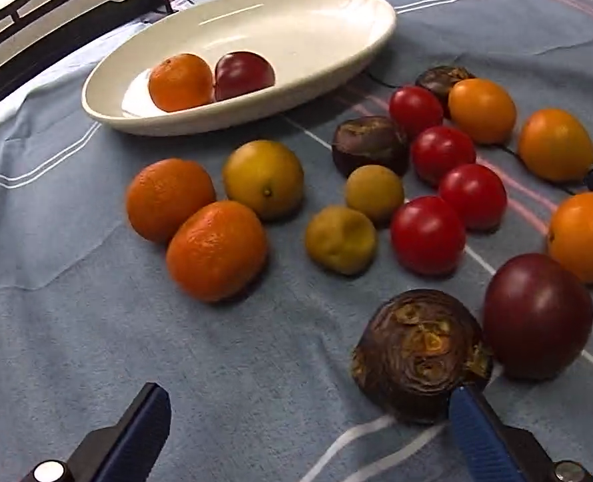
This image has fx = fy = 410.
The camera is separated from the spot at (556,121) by 0.166m.
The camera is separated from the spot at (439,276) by 0.157m.
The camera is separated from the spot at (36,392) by 0.153m.
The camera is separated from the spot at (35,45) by 0.395m.
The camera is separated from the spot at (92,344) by 0.167m.
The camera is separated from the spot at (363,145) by 0.192m.
